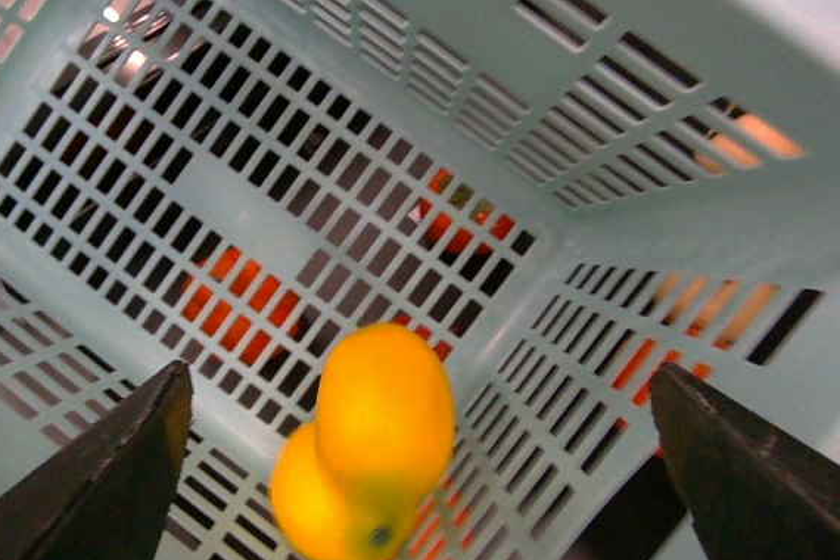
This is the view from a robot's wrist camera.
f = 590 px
tool tip to the lemon @ (344, 534) (centimeters)	17.6
